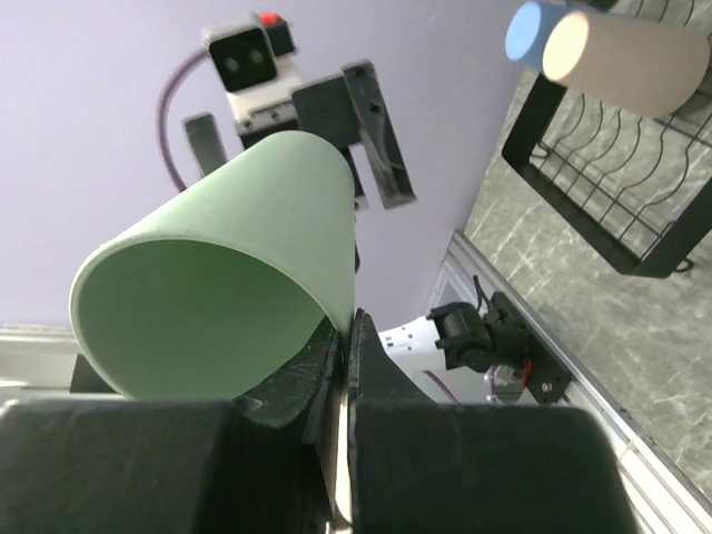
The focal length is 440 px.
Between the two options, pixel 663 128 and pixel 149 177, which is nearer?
pixel 663 128

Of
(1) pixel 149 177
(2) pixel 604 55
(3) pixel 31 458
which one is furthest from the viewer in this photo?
(1) pixel 149 177

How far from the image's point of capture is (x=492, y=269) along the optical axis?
0.746 metres

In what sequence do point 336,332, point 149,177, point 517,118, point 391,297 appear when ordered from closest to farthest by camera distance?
point 336,332
point 517,118
point 149,177
point 391,297

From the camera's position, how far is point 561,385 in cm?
56.4

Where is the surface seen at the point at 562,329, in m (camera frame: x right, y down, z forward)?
(0.265, 0.087, 0.583)

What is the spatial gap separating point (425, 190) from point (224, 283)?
663 millimetres

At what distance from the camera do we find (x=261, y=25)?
0.287m

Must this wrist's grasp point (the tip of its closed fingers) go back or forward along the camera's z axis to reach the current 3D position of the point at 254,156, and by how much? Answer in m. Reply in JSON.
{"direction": "forward", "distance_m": 0.028}

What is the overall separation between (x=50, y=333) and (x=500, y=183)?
0.847m

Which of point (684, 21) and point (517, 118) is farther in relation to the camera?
point (517, 118)

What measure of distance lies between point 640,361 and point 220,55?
500 millimetres

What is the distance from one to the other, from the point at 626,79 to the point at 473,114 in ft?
1.198

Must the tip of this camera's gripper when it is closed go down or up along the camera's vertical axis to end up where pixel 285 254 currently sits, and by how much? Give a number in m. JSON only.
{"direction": "up", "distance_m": 0.021}

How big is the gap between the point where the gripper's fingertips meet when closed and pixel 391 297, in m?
0.783

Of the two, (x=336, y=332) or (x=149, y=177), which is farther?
(x=149, y=177)

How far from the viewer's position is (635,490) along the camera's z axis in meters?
0.462

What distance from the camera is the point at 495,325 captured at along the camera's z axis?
2.075 ft

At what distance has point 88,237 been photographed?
2.388 feet

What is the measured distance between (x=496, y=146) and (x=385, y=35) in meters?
0.272

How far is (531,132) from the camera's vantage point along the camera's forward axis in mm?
610

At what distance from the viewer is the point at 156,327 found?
0.155 metres

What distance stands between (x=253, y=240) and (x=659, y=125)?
1.698 feet

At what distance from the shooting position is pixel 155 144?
26.53 inches

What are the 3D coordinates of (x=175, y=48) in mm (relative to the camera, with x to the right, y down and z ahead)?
(-268, -306, 613)

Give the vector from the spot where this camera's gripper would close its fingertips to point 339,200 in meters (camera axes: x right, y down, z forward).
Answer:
(-0.005, -0.045, 0.030)

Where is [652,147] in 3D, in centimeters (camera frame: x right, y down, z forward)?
(31.6, -12.9, 47.5)
